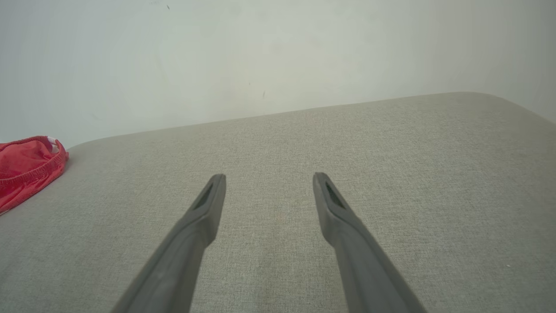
- How distant is the surface at 71,250 from the surface at 361,254?
A. 0.108 m
B. 0.337 m
C. 0.191 m
D. 0.596 m
- B.
- How distant is the surface at 158,102 from the surface at 200,157?
A. 0.139 m
B. 0.434 m
C. 0.245 m
D. 0.766 m
- B.
- How distant is the surface at 101,178 from the surface at 456,82?
A. 2.477 m
B. 4.334 m
C. 1.415 m
D. 0.808 m
- D.
- Tell me if the surface at 101,178 is farther away than the surface at 158,102.
A. Yes
B. No
- B.
- depth check: the surface at 361,254 vs the surface at 200,157, which is farther
A. the surface at 361,254
B. the surface at 200,157
- B.
